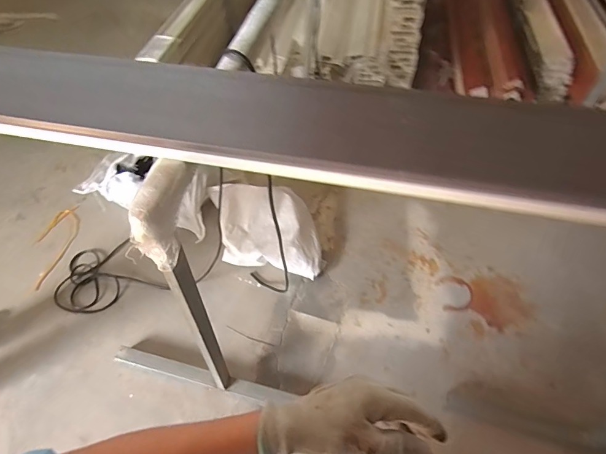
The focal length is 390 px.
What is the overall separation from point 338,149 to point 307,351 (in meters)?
0.943

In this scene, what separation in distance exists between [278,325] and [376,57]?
1173 mm

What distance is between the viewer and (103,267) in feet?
5.267

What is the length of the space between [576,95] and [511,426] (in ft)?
4.641

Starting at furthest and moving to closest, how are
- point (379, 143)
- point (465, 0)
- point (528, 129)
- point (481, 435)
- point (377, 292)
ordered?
point (465, 0) → point (377, 292) → point (481, 435) → point (379, 143) → point (528, 129)

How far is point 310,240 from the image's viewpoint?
1558mm

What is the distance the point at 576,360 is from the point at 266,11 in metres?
1.387

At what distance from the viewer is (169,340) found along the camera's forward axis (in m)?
1.421

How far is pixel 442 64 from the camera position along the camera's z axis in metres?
2.145

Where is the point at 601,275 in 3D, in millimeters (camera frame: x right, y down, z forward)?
(1206, 196, 1710)

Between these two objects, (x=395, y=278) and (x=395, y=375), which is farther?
(x=395, y=278)

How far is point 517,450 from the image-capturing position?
1203mm

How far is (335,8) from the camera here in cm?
194.7

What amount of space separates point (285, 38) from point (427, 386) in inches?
69.63

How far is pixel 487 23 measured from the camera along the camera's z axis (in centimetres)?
216.9

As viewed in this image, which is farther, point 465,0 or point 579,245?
point 465,0

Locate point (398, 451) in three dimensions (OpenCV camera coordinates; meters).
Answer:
(0.078, 0.188, 0.335)

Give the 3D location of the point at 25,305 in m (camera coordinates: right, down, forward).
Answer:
(-1.152, 0.325, 1.517)

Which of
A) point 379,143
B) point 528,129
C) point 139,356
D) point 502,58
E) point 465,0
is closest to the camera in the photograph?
point 528,129

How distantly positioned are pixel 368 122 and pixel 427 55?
1808 millimetres

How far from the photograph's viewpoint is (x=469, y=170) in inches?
25.07

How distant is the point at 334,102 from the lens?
64.8 centimetres

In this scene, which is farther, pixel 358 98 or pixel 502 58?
pixel 502 58
